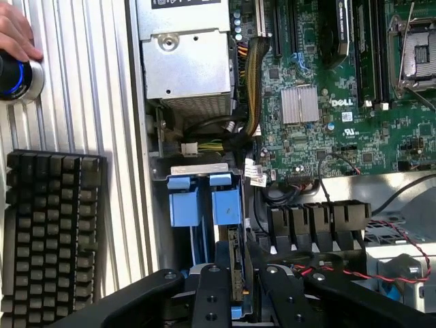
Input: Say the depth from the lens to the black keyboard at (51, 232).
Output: about 13.6 inches
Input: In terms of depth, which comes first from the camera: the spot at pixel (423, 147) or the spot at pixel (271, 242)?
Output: the spot at pixel (271, 242)
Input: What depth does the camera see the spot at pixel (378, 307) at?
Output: about 3.1 inches
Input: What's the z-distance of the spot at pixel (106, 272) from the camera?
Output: about 15.0 inches
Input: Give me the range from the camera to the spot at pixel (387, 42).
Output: about 12.9 inches
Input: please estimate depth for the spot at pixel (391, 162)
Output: about 13.3 inches
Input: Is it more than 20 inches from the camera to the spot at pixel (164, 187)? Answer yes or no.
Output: no
